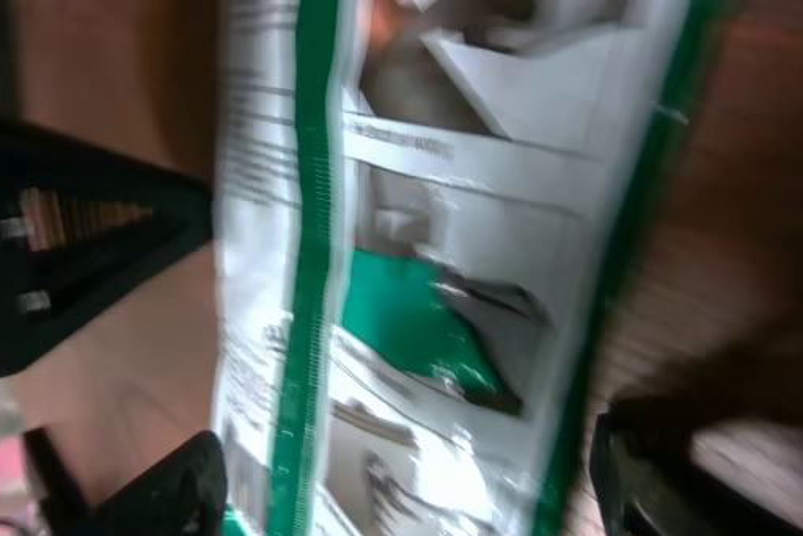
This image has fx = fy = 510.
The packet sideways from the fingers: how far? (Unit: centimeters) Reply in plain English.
It comes to 1.1 centimeters to the right.
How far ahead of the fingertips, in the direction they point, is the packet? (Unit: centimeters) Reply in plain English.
The packet: 4.1 centimeters.
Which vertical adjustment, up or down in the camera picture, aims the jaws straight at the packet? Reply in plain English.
That's a move up.
